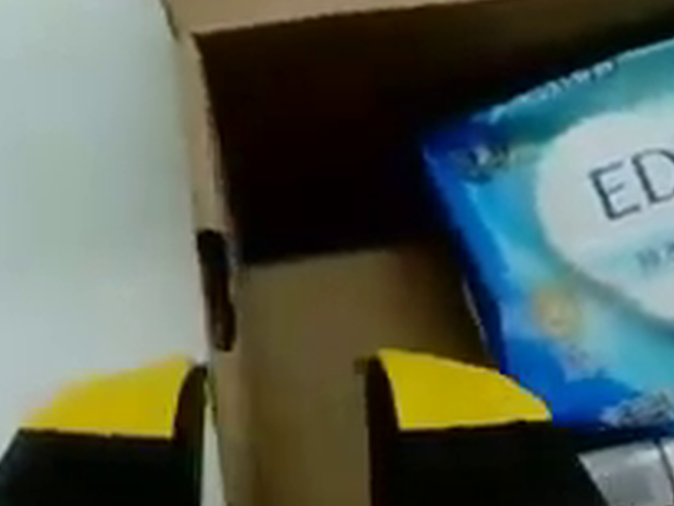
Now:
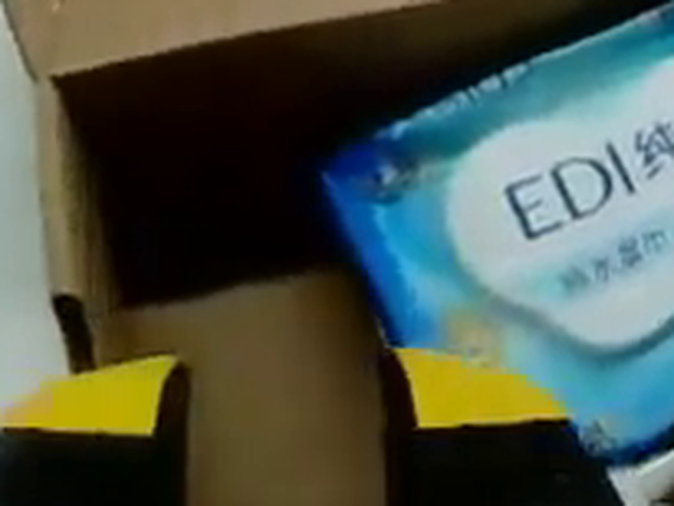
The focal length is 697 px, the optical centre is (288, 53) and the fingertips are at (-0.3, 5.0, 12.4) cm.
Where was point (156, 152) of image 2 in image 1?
[277, 117]
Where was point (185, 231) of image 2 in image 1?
[301, 194]
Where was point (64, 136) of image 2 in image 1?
[204, 91]
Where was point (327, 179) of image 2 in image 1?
[427, 154]
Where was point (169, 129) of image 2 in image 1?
[290, 97]
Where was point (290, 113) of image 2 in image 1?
[397, 90]
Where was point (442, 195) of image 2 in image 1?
[531, 176]
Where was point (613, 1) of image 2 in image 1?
out of view
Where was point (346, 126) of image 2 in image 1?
[448, 107]
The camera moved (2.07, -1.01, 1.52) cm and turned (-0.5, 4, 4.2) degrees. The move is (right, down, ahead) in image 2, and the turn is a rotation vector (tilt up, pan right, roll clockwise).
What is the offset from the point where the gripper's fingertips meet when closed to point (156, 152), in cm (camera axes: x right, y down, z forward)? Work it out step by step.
Match in image 1: (277, 117)
Lens distortion: small
Corrected for the turn = (277, 117) rotated by (0.5, -4, -4.2) degrees = (233, 113)
Shift in x = 233 − 156 = 77 px
Pixels from centre = 233 − 288 = -55 px
Depth = (focal length × move right − pixels from centre × move ahead) ÷ shift = (697 × 2.07 − (-55) × 1.52) ÷ 77 = (1442.79 − (-83.6)) ÷ 77 = 1526.39 ÷ 77 = 19.8 cm
Right of the camera = (x − centre x) × depth ÷ focal length = (156 − 288) × 19.8 ÷ 697 = -3.7 cm
Down from the camera = (y − centre y) × depth ÷ focal length = (152 − 53) × 19.8 ÷ 697 = 2.8 cm
From the fingertips = (right, down, depth) − fingertips = (-3.7, 2.8, 19.8) − (-0.3, 5.0, 12.4) = (-3.4, -2.2, 7.4) cm
Between the fingers? no
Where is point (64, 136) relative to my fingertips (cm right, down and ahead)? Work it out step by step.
Match in image 1: (204, 91)
Lens distortion: too large to triangulate
Depth ≈ 16.3 cm
Right of the camera ≈ -5.5 cm
Down from the camera ≈ 2.0 cm
From the fingertips = (right, down, depth) − fingertips = (-5.5, 2.0, 16.3) − (-0.3, 5.0, 12.4) = (-5.2, -3.0, 3.9) cm
Between the fingers? no
